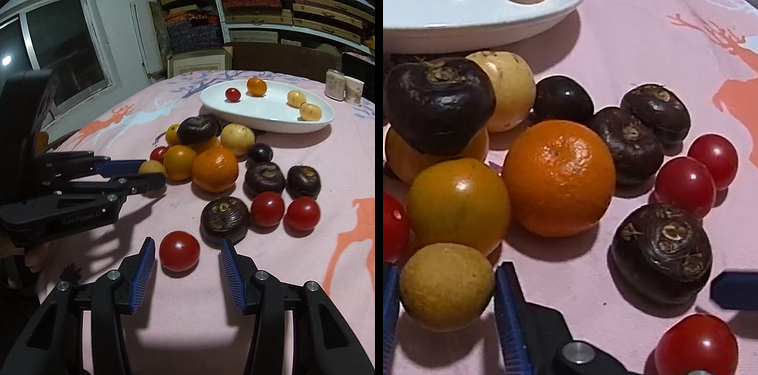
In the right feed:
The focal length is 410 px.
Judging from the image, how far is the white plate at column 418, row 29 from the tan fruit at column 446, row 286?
13.9 cm
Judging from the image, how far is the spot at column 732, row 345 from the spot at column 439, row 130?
12.7 cm
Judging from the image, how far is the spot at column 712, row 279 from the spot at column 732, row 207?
5.0 cm
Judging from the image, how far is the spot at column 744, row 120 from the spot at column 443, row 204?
22.4 cm
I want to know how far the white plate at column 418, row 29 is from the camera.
18.6 cm
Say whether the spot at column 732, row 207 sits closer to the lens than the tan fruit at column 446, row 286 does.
no
